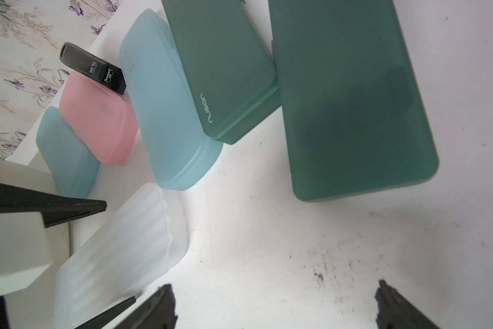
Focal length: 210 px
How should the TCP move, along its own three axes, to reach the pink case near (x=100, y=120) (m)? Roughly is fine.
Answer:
Left 0.22 metres, up 0.03 metres and forward 0.20 metres.
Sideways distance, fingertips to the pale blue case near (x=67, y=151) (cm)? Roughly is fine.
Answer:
Left 30 centimetres.
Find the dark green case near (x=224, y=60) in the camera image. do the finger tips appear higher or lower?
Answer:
Lower.
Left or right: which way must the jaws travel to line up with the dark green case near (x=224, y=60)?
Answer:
Left.
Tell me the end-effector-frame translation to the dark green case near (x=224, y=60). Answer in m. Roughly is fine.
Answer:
Left 0.04 metres, up 0.09 metres and forward 0.12 metres.
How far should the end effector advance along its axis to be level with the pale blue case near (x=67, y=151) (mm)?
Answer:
219 millimetres.
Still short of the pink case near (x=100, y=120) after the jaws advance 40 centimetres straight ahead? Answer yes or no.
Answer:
No.
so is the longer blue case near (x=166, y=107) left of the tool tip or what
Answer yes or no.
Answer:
Yes.
